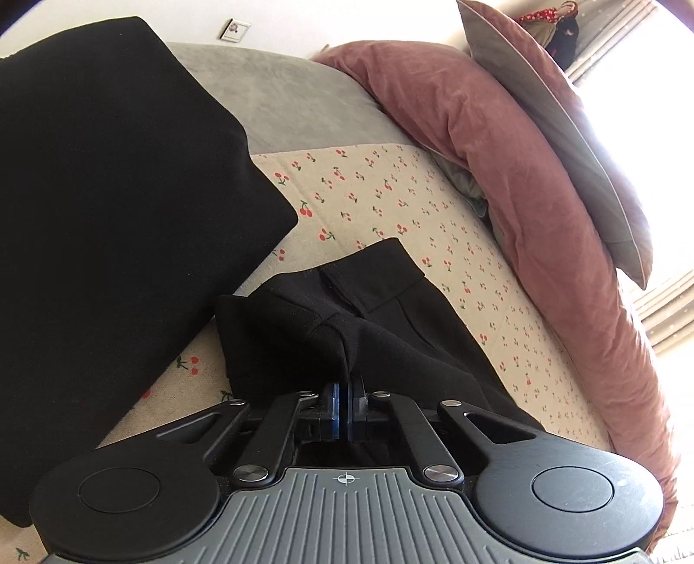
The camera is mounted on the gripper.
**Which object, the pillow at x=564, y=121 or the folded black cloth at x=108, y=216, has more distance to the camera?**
pillow

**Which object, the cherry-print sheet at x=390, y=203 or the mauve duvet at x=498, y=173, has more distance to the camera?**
mauve duvet

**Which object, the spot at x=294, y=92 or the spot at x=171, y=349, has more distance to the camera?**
spot at x=294, y=92

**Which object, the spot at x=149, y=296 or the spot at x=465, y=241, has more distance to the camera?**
spot at x=465, y=241

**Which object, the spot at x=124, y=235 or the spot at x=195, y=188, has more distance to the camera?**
spot at x=195, y=188

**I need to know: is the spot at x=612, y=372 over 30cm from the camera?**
Yep

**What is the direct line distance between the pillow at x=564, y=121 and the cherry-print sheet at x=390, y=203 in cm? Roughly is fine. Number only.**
44

